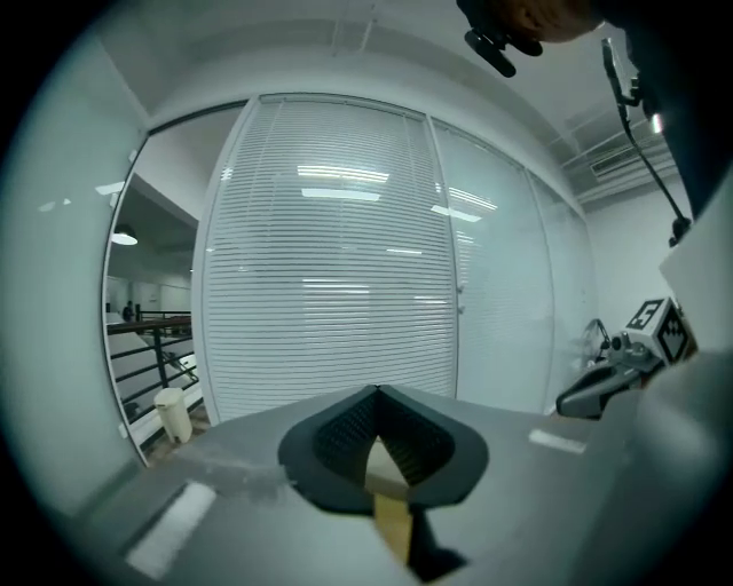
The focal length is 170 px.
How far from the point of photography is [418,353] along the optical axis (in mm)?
723

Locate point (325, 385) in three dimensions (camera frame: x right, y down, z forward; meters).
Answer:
(-0.171, 0.362, 0.624)

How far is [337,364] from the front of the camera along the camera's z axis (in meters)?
0.641

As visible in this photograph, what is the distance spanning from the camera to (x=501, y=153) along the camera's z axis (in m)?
1.031

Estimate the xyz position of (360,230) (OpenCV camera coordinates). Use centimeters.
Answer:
(-3.8, -26.4, 69.8)

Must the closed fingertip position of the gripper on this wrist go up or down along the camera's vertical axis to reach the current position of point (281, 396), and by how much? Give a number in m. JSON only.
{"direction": "down", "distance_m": 0.354}

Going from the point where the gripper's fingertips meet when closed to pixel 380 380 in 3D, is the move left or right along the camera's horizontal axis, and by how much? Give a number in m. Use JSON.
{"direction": "right", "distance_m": 0.040}

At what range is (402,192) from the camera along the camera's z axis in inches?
29.87

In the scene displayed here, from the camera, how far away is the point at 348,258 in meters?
0.679

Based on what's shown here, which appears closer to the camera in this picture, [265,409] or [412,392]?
[412,392]

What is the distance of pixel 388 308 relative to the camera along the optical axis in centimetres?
70.4

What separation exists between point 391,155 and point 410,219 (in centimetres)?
39.1

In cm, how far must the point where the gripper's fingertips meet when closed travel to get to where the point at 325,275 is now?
58.5

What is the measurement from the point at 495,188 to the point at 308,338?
1466 millimetres

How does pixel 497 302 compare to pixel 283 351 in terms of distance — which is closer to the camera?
pixel 283 351

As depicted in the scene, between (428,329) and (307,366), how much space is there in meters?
0.534

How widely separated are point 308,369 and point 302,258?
430 mm

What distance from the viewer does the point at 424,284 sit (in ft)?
2.458

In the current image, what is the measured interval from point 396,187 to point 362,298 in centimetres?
56.3

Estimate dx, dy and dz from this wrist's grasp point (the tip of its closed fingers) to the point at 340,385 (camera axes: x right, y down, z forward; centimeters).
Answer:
(-12.2, 31.3, 52.7)

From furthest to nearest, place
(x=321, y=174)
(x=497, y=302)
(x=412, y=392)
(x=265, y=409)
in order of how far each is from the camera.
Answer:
(x=497, y=302), (x=321, y=174), (x=265, y=409), (x=412, y=392)

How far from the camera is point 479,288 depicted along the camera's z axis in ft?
2.686

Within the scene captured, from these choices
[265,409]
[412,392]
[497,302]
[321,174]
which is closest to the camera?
[412,392]

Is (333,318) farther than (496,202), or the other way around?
(496,202)

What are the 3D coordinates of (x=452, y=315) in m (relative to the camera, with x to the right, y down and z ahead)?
(0.398, 0.104, 0.774)

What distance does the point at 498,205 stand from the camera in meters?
0.925

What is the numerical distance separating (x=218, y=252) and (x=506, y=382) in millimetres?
1673
